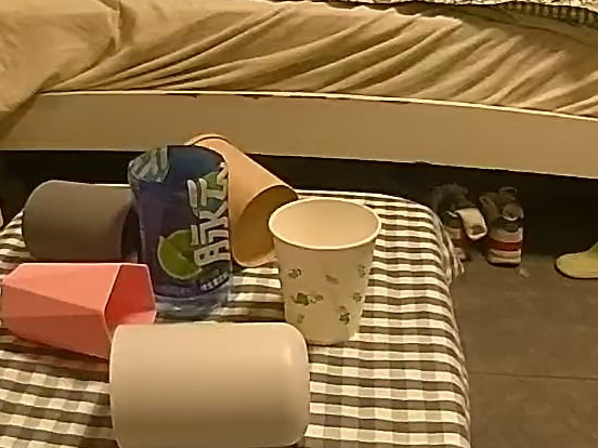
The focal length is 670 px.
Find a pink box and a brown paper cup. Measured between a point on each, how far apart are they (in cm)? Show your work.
Pink box: at (59, 305), depth ≈ 41.0 cm
Brown paper cup: at (257, 193), depth ≈ 49.3 cm
Difference in the image plane ≈ 14.8 cm
Depth difference = 49.3 - 41.0 = 8.3 cm
Distance = √(difference in the image plane² + depth difference²) = √(14.8² + 8.3²) = 17.0 cm
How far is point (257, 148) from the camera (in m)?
1.394
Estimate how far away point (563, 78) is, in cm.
124.4
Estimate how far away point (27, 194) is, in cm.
173.8
